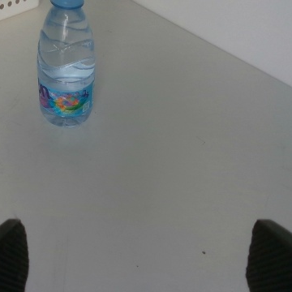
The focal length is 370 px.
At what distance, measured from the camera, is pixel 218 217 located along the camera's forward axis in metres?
0.402

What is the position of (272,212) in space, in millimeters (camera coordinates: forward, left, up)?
(417, -139, -74)

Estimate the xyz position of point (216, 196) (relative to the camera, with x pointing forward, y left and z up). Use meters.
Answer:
(0.420, -0.079, -0.057)

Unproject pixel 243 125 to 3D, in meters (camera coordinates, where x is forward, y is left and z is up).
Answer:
(0.507, -0.130, 0.028)

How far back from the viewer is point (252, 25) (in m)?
0.608

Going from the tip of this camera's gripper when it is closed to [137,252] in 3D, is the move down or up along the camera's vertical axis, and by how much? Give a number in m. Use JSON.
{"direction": "down", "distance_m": 0.072}

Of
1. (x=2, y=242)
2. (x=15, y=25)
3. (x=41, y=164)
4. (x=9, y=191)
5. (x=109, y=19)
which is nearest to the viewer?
(x=2, y=242)

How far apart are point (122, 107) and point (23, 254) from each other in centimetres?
38.8

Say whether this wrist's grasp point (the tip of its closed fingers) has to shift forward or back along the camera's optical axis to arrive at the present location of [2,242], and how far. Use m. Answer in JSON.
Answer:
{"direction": "back", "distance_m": 0.023}

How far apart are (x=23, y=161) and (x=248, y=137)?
0.945ft

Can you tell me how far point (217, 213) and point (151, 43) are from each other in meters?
0.319

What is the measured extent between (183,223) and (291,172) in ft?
0.539

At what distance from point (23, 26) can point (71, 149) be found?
0.274 meters

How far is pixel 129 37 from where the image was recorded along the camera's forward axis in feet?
1.983

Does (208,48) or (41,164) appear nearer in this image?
(41,164)

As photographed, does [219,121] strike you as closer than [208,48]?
Yes

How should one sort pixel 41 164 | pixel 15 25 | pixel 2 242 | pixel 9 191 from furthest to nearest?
pixel 15 25, pixel 41 164, pixel 9 191, pixel 2 242

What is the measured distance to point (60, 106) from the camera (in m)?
0.419

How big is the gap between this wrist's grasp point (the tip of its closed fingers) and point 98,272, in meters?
0.237

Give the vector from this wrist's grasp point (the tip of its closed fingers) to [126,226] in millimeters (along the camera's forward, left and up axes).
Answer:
(255, 19, -50)

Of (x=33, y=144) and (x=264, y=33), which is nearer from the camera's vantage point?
(x=33, y=144)

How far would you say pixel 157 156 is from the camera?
0.444 meters

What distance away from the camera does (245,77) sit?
580 millimetres

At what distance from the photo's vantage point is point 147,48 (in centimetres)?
59.0

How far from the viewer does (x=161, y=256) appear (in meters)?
0.359

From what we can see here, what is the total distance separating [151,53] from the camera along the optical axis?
0.584 meters

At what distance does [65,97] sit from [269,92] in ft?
1.038
